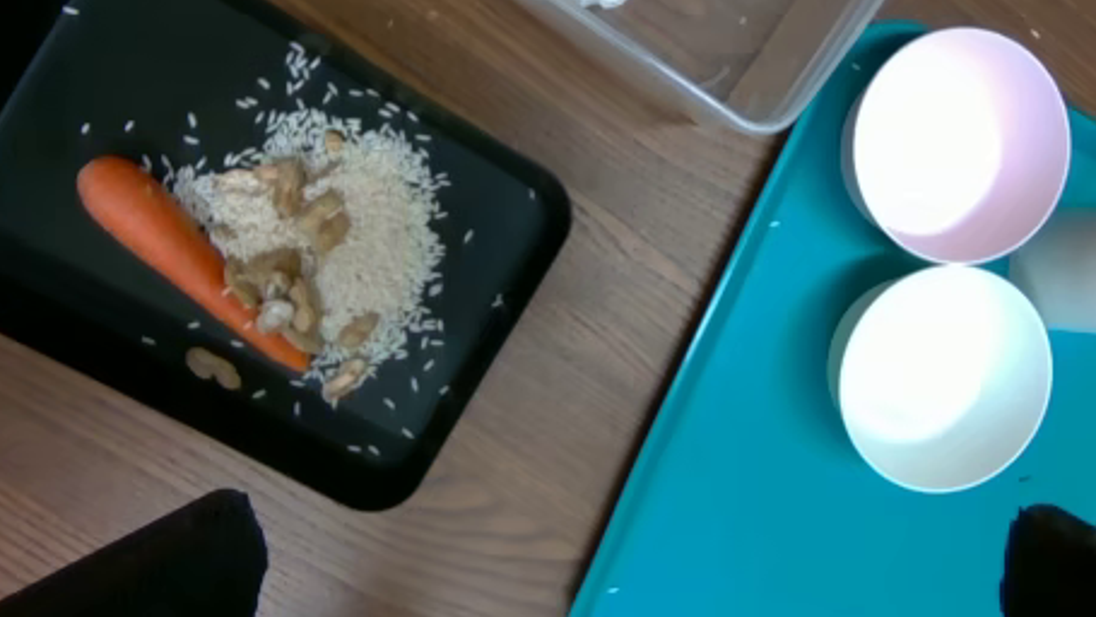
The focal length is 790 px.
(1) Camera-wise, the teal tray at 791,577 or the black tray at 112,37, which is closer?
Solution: The black tray
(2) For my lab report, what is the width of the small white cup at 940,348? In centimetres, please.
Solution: 11.7 centimeters
